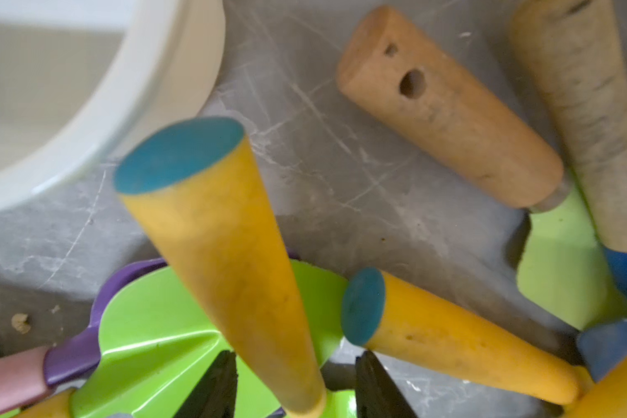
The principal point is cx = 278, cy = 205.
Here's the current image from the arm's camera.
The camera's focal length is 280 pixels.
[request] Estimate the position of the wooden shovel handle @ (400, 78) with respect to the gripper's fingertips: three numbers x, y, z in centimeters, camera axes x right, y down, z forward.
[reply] (2.8, -8.0, -2.5)
